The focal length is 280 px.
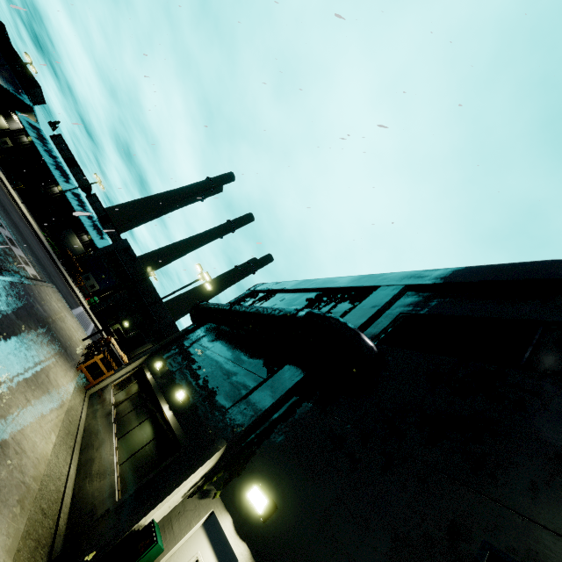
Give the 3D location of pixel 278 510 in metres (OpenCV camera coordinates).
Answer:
(-0.03, 3.39, 4.14)

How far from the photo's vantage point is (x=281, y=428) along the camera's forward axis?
5.70 metres

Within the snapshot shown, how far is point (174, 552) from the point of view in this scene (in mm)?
4320

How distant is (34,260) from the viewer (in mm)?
22766

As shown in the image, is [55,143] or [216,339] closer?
[216,339]

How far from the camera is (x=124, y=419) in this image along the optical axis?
9617 millimetres

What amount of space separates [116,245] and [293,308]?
167 feet

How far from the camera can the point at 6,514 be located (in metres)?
4.41

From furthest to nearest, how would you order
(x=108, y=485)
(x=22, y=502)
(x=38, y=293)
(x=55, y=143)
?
(x=55, y=143)
(x=38, y=293)
(x=108, y=485)
(x=22, y=502)

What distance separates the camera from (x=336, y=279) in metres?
12.4

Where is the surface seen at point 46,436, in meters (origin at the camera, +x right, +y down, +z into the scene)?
(-5.85, 3.88, 7.00)

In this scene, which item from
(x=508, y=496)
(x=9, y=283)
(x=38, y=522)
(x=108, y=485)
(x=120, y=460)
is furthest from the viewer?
(x=9, y=283)

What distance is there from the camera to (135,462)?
23.1 ft

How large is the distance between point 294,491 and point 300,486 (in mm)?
111

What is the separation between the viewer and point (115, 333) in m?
40.7

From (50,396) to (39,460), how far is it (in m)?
3.26

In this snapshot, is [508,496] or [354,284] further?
[354,284]

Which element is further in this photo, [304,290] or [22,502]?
[304,290]

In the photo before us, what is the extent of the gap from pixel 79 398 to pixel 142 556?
33.4ft

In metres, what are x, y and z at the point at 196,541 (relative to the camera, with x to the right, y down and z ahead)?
(-1.31, 4.02, 4.34)

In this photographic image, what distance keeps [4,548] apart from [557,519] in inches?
274

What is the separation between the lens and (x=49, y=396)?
28.5 feet

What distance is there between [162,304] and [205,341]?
143ft
